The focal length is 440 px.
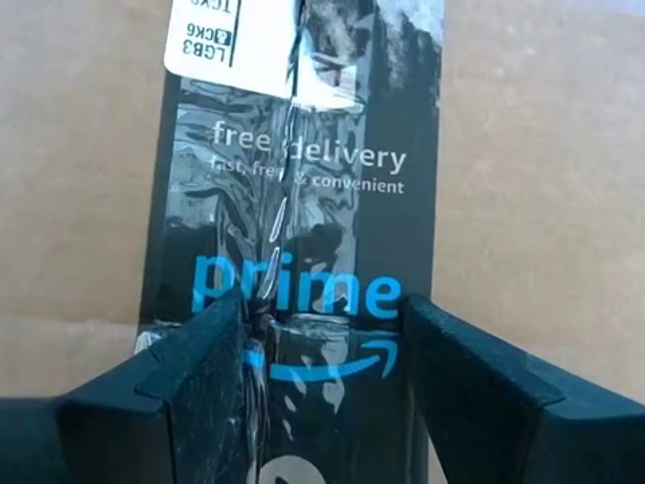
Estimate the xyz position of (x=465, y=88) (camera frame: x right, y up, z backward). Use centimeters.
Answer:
(4.2, 4.6, -13.4)

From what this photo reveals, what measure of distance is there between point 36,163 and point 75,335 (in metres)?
0.04

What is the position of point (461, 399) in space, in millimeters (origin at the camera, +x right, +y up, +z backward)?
(24, -28, -78)

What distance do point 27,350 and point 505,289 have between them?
0.426ft

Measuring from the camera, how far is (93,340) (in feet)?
0.34

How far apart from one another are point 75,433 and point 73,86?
103mm

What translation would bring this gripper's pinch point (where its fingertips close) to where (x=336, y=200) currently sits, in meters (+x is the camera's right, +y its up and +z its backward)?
(0.004, 0.031, -0.010)

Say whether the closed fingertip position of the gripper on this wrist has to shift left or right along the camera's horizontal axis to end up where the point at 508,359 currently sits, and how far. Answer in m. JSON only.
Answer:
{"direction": "right", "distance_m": 0.030}

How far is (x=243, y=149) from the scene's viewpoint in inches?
4.60

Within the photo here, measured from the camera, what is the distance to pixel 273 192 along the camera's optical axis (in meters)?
0.12

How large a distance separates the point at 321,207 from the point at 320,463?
66mm

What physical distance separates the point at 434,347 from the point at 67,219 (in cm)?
9.3

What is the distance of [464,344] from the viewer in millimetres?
79

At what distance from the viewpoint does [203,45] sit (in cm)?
11.7

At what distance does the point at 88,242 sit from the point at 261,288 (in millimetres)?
46

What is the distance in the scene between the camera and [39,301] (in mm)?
102

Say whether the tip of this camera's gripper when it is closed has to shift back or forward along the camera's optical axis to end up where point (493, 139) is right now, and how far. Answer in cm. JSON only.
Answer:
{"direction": "forward", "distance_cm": 2.6}

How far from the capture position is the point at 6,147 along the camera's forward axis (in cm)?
10.3

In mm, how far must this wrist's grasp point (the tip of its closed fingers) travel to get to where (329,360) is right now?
11

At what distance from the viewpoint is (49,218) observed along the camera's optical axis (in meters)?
0.10

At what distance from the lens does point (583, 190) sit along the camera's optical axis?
0.14 m

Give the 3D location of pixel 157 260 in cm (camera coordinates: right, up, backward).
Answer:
(-4.3, -0.5, -11.0)

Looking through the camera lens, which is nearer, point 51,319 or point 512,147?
point 51,319

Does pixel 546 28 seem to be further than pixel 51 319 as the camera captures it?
Yes
